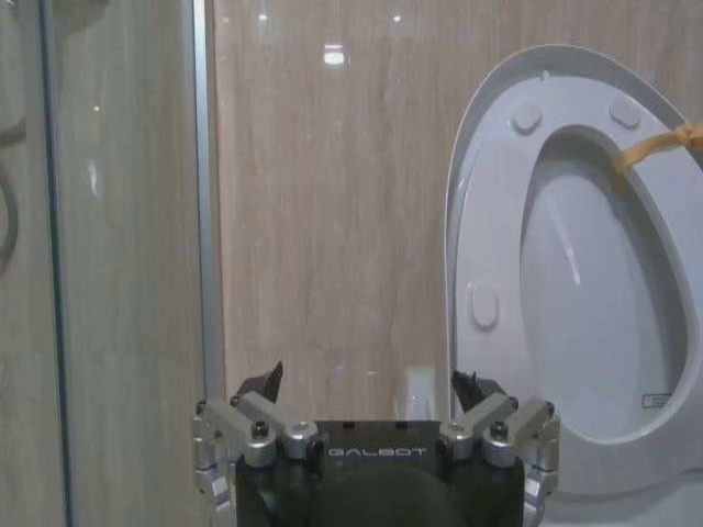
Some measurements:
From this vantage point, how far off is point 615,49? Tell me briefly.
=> It's 75.7 cm away.
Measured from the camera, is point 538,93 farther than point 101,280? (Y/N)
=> N
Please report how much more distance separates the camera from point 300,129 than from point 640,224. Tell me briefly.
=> 27.5 cm.
